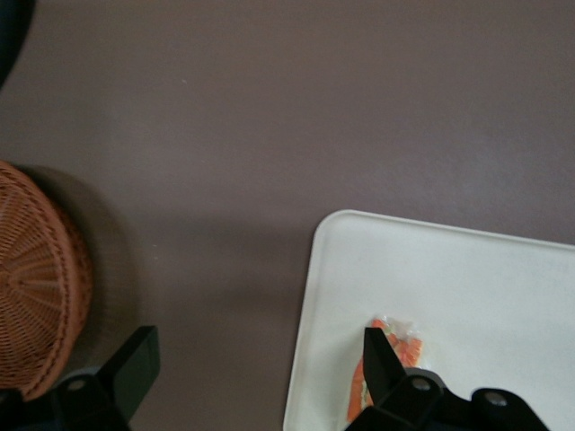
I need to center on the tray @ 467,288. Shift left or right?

right

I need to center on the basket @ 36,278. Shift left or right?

left

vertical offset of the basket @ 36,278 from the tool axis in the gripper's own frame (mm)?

53 down

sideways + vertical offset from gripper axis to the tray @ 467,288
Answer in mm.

182 right, 40 down

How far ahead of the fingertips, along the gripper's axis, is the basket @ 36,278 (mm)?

230

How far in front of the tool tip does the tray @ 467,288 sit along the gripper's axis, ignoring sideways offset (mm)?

161

